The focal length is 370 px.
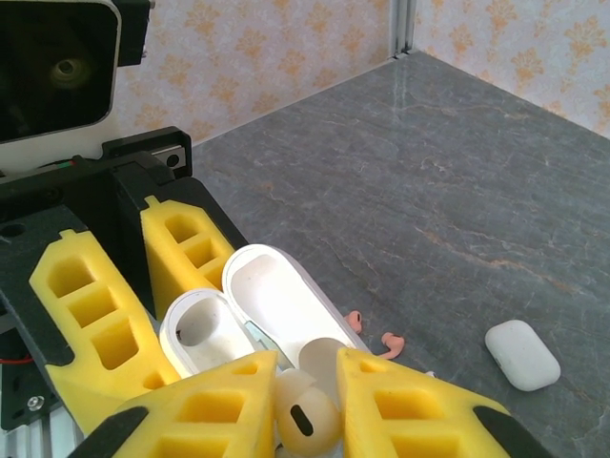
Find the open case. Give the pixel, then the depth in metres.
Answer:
(276,301), 0.103 metres

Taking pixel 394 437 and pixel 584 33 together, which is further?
pixel 584 33

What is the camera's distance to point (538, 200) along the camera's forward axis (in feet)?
1.504

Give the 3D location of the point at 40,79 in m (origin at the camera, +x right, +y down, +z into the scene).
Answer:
(-0.067, -0.037, 0.093)

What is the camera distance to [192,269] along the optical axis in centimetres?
11.9

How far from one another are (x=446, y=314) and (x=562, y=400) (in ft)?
0.378

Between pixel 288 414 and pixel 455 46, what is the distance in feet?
2.579

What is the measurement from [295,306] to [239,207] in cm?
43.5

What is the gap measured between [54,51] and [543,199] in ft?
1.676

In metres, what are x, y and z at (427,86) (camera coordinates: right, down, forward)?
(0.212, -0.250, 0.664)

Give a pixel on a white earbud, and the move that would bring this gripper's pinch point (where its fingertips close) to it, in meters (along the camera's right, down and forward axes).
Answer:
(303,420), offset (-0.002, 0.008, -0.012)

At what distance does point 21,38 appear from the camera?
82 mm

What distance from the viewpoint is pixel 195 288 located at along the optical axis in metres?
0.105

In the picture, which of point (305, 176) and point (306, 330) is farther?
point (305, 176)

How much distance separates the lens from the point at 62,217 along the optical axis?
0.113 meters

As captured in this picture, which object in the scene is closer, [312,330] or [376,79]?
[312,330]

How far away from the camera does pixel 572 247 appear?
0.409 metres

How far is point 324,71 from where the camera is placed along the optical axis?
777 mm

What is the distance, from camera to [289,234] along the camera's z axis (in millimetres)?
478
